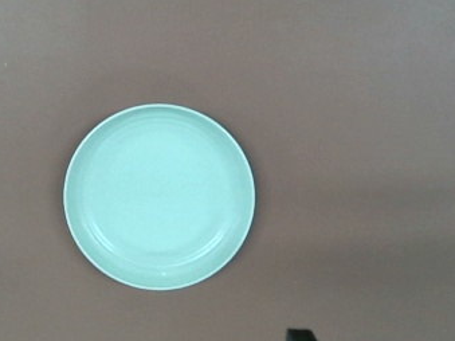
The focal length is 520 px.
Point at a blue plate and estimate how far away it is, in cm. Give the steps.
Pixel: (160, 183)
Edges: (65, 197), (254, 197)
Size in the image = 254 − 65 = 189 px
Physical size ≈ 19.8 cm
Depth = focal length × physical size / size in the image = 520 × 19.8 / 189 = 54.5 cm
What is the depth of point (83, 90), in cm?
54.9
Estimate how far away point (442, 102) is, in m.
0.547
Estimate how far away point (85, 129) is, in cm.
55.5
